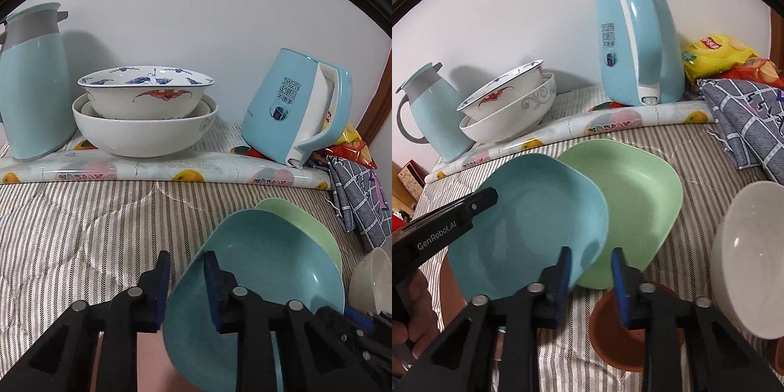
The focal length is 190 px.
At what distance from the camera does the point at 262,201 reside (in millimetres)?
197

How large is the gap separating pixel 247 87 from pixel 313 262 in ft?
1.135

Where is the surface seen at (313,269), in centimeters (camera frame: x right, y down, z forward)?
(11.4, 6.7, 14.0)

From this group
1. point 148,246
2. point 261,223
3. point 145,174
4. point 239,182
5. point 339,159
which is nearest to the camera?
point 261,223

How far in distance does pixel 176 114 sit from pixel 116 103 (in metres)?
0.066

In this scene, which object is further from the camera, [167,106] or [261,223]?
[167,106]

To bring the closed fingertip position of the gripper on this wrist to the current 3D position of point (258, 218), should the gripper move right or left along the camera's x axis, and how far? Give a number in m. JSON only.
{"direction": "right", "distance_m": 0.059}

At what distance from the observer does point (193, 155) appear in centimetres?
24.7

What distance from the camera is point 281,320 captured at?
0.062 meters

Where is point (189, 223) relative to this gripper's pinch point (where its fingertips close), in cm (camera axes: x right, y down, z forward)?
(0.0, -1.5, 6.5)

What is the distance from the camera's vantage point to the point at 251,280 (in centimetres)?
14.0

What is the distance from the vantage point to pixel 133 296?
7.0 centimetres

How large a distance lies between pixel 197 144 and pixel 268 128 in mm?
120

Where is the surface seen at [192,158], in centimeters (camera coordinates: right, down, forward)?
(-0.4, -4.7, 23.3)

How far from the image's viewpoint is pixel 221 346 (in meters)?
0.102

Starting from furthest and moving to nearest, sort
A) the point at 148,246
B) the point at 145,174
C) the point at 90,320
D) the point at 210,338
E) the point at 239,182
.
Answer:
the point at 239,182
the point at 145,174
the point at 148,246
the point at 210,338
the point at 90,320

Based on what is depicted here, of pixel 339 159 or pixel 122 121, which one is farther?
pixel 339 159

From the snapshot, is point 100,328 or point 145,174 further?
point 145,174

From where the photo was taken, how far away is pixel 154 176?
210mm

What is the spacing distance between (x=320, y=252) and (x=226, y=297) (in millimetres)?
119

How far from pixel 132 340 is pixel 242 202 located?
204mm

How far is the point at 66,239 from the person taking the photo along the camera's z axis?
14.9 cm

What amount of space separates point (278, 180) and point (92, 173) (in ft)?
0.801

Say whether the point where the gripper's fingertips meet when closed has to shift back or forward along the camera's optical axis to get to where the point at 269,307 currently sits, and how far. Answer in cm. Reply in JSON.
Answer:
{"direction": "back", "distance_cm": 5.8}

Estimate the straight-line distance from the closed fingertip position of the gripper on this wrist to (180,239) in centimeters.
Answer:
5.3

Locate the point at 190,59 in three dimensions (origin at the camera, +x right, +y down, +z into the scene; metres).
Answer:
(-0.006, -0.252, 0.272)

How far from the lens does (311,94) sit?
204 millimetres
